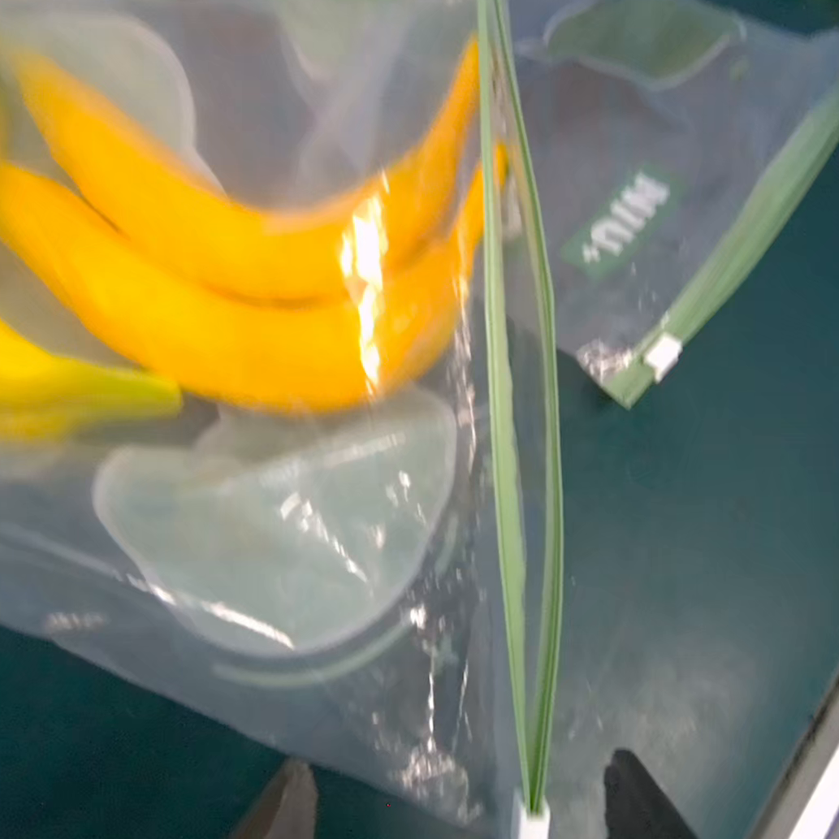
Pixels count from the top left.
Work out how far the slider at pixel column 530, row 831 is from the camera's viewpoint. I need it in mm. Return JSON.
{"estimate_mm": 159}

Check whether the slider at pixel column 530, row 831 lies right of the TCP. Return JSON.
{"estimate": true}

In camera terms, does the TCP go up or down to point at the slider at pixel column 530, row 831? Return JSON.
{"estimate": "down"}

